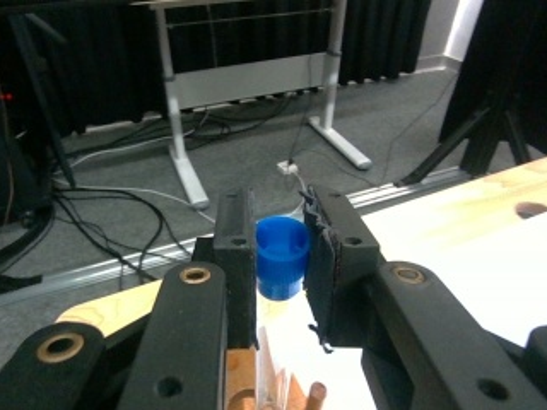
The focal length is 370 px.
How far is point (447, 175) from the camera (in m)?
1.53
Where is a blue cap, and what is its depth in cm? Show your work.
Pixel: (282, 238)
Edge pixels: (282, 217), (282, 299)
Size in pixels = 299 - 217 = 82 px
True size ~ 2.1 cm
Distance from the camera = focal length * true size / size in pixels = 370 * 2.1 / 82 = 9.5 cm
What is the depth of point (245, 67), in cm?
152.5
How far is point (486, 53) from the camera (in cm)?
124.1
